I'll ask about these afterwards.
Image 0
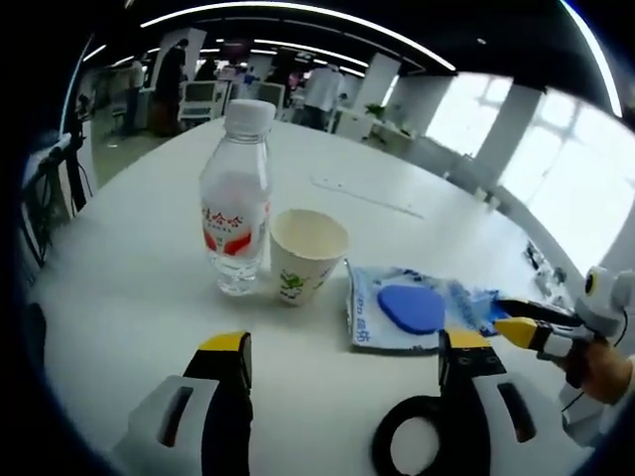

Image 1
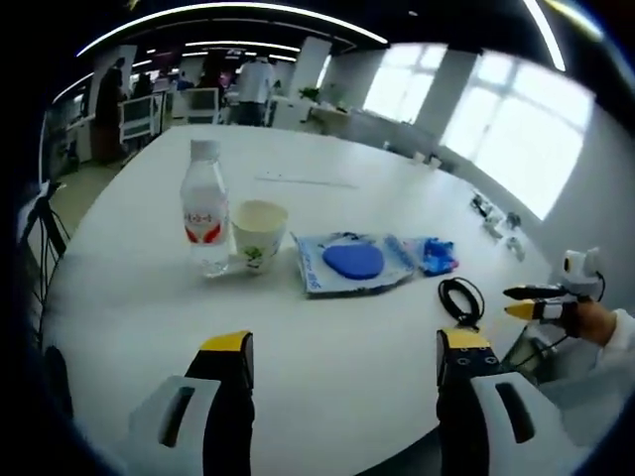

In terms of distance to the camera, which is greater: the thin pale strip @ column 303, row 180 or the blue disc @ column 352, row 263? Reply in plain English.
Of the two, the thin pale strip @ column 303, row 180 and the blue disc @ column 352, row 263, the farther is the thin pale strip.
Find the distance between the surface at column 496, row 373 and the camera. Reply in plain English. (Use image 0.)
Along the camera's viewing axis, the surface at column 496, row 373 is 47 mm out.
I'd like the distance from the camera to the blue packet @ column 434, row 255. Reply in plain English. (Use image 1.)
The distance from the camera to the blue packet @ column 434, row 255 is 432 mm.
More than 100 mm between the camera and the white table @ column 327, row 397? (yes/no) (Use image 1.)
Yes.
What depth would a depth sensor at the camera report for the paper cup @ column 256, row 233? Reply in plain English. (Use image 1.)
The paper cup @ column 256, row 233 appears at a camera distance of 221 mm.
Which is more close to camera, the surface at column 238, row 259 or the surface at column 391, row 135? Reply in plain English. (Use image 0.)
When the surface at column 238, row 259 and the surface at column 391, row 135 are compared by distance to the camera, the closer is the surface at column 238, row 259.
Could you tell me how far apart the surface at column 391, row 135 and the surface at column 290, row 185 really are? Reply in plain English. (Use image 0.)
The distance from the surface at column 391, row 135 to the surface at column 290, row 185 is 3913 mm.
